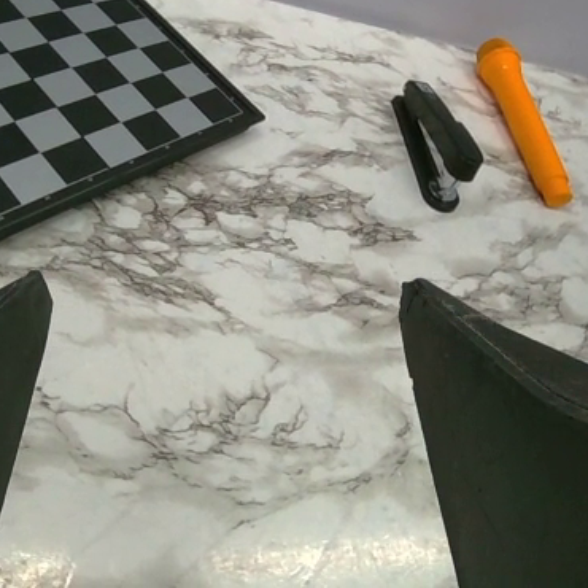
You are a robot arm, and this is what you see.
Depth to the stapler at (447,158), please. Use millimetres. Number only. 562
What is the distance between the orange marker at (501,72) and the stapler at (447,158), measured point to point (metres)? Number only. 0.220
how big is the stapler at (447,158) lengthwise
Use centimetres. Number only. 12.5
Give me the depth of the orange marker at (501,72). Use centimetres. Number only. 71.4
